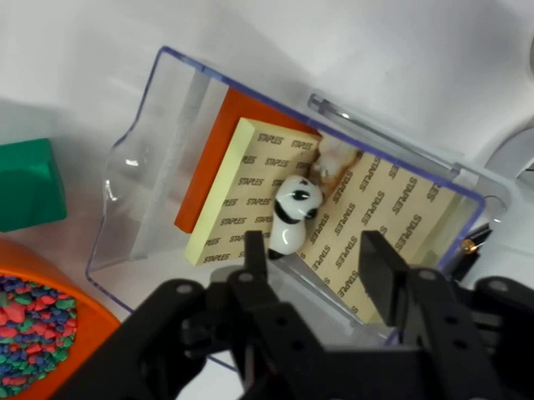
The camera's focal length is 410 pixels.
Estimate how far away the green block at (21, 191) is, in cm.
19.3
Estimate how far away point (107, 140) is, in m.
0.209
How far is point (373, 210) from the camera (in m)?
0.205
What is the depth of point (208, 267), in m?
0.278
